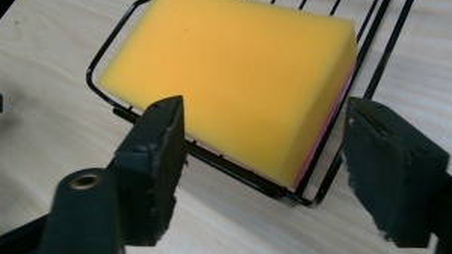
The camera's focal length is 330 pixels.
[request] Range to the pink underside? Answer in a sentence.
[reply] From the viewpoint of this photo, the pink underside is 144 millimeters away.
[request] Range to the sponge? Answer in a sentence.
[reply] From the viewpoint of this photo, the sponge is 140 millimeters away.
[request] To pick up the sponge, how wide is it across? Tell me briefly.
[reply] The width across the sponge works out to 67 millimeters.
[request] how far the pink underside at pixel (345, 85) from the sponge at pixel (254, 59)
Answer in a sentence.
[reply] The distance separating the pink underside at pixel (345, 85) and the sponge at pixel (254, 59) is roughly 41 millimeters.
